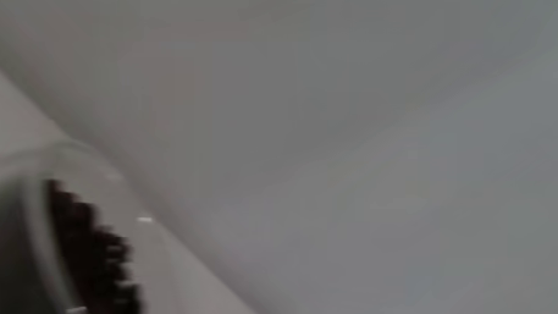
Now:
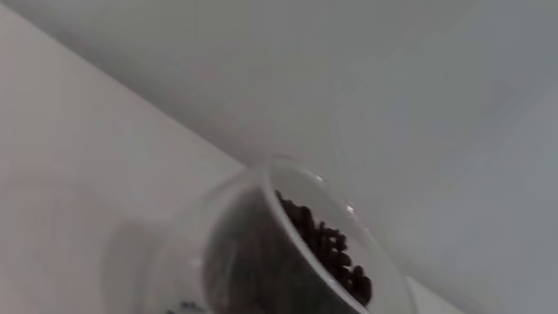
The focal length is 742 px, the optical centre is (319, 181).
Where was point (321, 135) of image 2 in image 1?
[148, 110]
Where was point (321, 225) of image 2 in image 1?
[104, 229]
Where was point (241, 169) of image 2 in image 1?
[44, 127]
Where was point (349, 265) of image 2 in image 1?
[127, 280]
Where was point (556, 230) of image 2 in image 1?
[367, 256]
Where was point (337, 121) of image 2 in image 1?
[169, 101]
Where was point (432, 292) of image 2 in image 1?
[233, 294]
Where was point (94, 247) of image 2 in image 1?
out of view
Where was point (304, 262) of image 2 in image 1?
[55, 282]
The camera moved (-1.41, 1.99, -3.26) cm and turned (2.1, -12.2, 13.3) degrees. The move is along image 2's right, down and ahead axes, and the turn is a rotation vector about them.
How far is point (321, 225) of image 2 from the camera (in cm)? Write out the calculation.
Same point in image 1: (104, 229)
Lens distortion: small
Corrected for the turn = (104, 229) rotated by (-2.1, 12.2, -13.3) degrees = (285, 283)
Shift in y = 283 - 225 = 58 px
Pixels from centre = 283 - 181 = 102 px
Depth = (focal length * move down - pixels from centre * move ahead) / shift = (742 * 1.99 - 102 * (-3.26)) / 58 = (1476.58 - (-332.52)) / 58 = 1809.1 / 58 = 31.2 cm
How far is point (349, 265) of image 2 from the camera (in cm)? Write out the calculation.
Same point in image 1: (127, 280)
Lens distortion: small
Corrected for the turn = (127, 280) rotated by (-2.1, 12.2, -13.3) degrees = (317, 327)
Shift in y = 327 - 265 = 62 px
Pixels from centre = 327 - 181 = 146 px
Depth = (focal length * move down - pixels from centre * move ahead) / shift = (742 * 1.99 - 146 * (-3.26)) / 62 = (1476.58 - (-475.96)) / 62 = 1952.54 / 62 = 31.5 cm
